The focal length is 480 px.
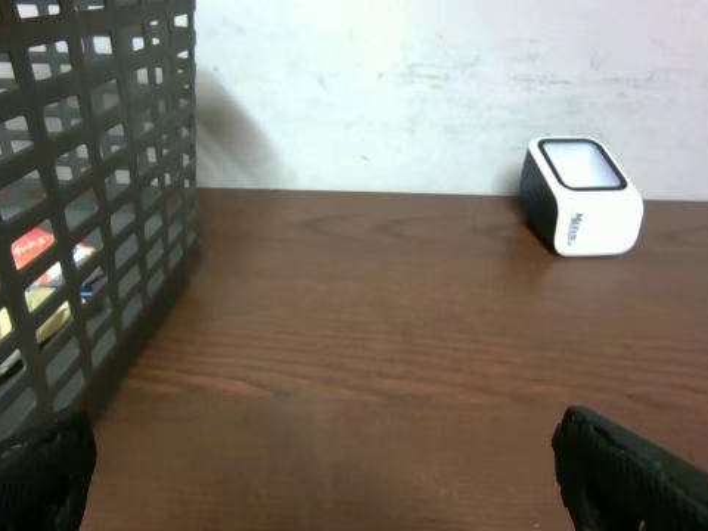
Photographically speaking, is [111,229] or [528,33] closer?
[111,229]

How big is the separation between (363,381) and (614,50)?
0.453 metres

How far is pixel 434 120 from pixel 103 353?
1.408ft

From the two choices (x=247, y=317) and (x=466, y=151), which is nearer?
(x=247, y=317)

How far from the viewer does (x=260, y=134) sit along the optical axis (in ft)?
1.834

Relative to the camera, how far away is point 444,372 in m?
0.345

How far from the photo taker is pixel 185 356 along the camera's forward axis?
0.344 metres

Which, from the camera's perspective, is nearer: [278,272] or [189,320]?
[189,320]

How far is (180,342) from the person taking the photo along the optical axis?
0.356m

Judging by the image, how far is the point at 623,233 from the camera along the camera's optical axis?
48.0cm

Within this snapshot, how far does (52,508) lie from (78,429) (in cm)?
1.4

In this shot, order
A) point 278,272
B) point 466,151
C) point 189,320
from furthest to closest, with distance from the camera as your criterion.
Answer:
1. point 466,151
2. point 278,272
3. point 189,320

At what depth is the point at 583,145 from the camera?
51.7 centimetres

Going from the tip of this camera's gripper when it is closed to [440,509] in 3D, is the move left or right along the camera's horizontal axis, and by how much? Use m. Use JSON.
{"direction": "right", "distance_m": 0.053}

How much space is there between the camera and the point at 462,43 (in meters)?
0.514

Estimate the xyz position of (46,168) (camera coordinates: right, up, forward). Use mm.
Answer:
(-133, 42, 198)

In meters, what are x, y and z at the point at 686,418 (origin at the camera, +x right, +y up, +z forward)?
(0.214, -0.098, 0.321)

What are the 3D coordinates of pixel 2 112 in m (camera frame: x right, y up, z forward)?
(-0.130, 0.057, 0.167)

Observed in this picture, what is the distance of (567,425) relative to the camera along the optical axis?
91 millimetres

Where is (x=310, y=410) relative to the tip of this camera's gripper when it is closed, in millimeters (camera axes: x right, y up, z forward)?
(-21, -60, 214)

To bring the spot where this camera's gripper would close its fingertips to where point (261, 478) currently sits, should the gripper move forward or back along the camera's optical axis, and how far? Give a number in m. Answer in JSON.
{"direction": "forward", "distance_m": 0.171}

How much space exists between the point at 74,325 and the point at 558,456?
237 mm

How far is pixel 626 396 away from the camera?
13.15 inches

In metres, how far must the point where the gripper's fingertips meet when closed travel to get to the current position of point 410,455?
0.210

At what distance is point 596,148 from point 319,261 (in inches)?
12.33

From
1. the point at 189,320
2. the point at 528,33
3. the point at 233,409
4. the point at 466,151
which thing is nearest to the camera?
the point at 233,409
